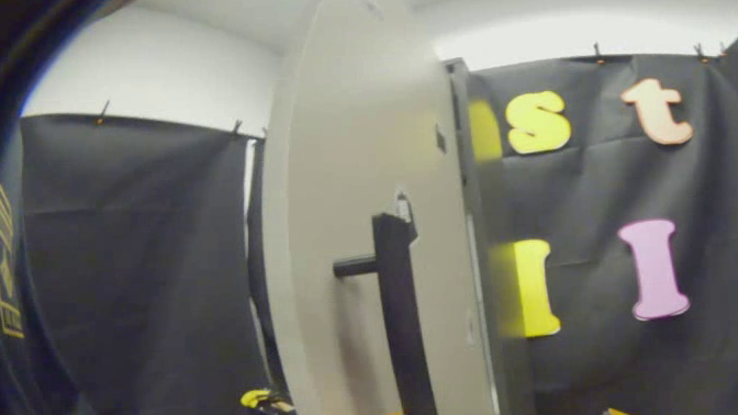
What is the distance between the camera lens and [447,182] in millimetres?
363

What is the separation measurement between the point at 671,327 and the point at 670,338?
0.029m

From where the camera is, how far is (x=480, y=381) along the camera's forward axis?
0.320 metres

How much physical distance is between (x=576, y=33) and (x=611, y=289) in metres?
0.943

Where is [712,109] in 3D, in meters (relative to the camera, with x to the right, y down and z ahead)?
(0.837, -0.386, 0.586)

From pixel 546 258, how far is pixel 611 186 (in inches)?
10.28

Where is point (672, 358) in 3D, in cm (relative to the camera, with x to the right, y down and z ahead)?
(62.7, 34.6, 47.2)

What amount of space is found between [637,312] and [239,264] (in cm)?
137.1

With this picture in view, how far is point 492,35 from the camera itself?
1.074 meters

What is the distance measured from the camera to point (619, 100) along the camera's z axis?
29.59 inches

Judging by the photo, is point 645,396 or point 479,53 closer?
point 645,396

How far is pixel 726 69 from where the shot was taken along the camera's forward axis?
559 millimetres

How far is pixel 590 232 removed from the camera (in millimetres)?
684

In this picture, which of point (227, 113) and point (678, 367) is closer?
point (678, 367)

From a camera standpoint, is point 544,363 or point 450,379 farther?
point 544,363

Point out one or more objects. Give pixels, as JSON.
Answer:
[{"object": "door", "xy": [346, 243]}]

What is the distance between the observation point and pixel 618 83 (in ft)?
2.531

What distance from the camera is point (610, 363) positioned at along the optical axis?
0.550 m
